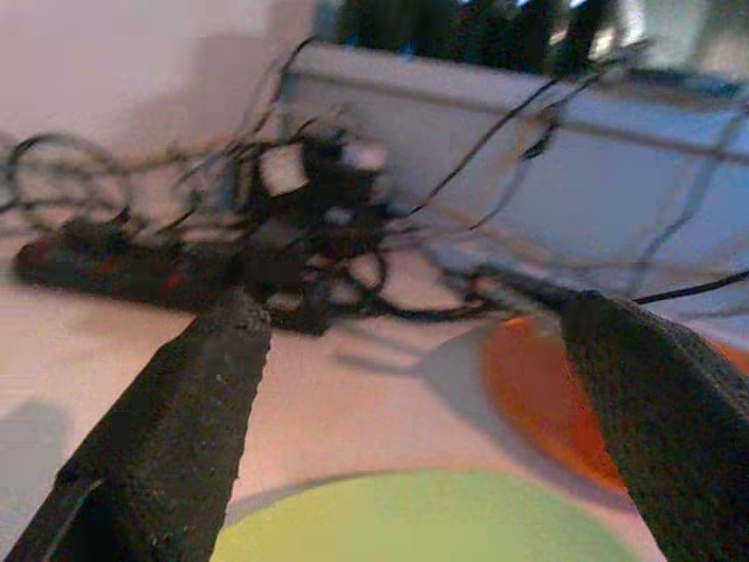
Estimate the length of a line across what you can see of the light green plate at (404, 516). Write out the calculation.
Real span ≈ 15.1 cm
Edges: (248, 516), (588, 516)
Span in pixels = 588 − 248 = 340 px
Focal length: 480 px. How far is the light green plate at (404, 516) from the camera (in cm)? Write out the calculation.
Distance from the camera = focal length × real span / span in pixels = 480 × 15.1 / 340 = 21.3 cm
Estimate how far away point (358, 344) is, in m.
0.38
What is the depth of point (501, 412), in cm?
32.7
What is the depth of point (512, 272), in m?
0.54
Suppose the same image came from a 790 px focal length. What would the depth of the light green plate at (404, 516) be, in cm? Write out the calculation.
Distance from the camera = focal length × real span / span in pixels = 790 × 15.1 / 340 = 35.1 cm
